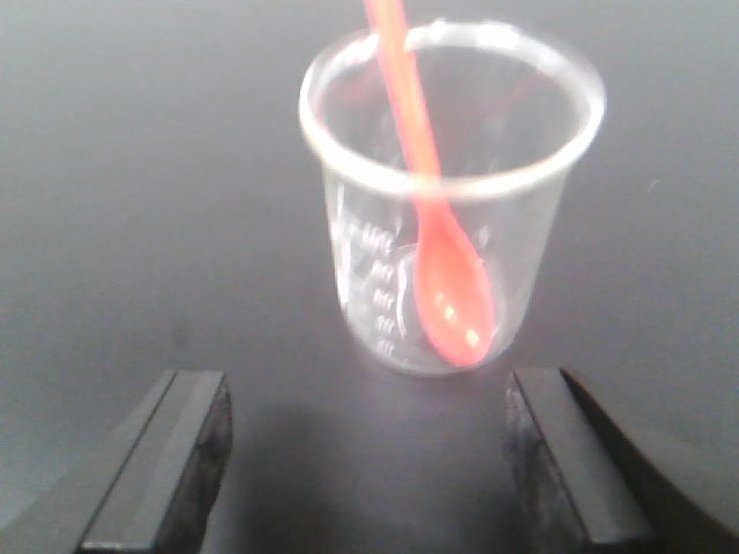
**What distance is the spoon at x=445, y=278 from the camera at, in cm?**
14.1 centimeters.

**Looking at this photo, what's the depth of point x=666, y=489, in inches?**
2.7 inches.

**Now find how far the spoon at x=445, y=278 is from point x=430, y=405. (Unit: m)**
0.040 meters.

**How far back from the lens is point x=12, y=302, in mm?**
187 millimeters.

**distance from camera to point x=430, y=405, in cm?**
15.9 centimeters.

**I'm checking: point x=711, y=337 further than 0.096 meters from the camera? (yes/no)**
Yes.

